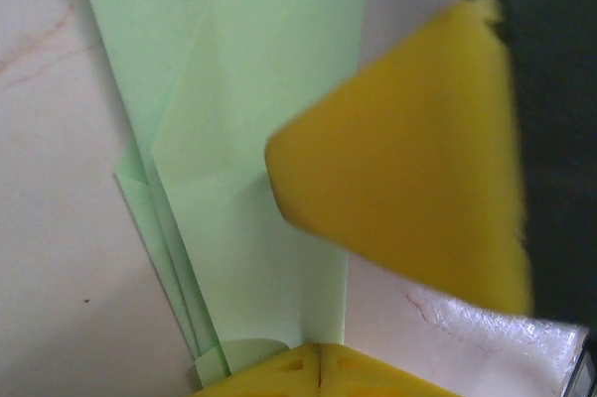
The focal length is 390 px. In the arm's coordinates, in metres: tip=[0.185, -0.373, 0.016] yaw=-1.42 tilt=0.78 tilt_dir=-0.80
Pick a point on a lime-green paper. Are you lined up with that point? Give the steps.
Lime-green paper: at (254, 131)
Going straight down, the gripper lands at: (311, 361)
Gap right in the image ≈ -0.015 m
Gap up in the image ≈ 0.054 m
Image right, in the arm's axes = (cos(yaw), sin(yaw)) = (cos(-1.42), sin(-1.42)) = (0.150, -0.989)
Image up, in the arm's axes = (-sin(yaw), cos(yaw)) = (0.989, 0.150)
Move = gap right · image right + gap up · image up = -0.015 · (0.150, -0.989) + 0.054 · (0.989, 0.150) = (0.051, 0.023) m
New position = tip + move = (0.185, -0.373) + (0.051, 0.023) = (0.236, -0.350) m
Distance to move = √(0.051² + 0.023²) = 0.056 m
Lined up (within 0.02 m)? 0.056 ≥ 0.02, so no
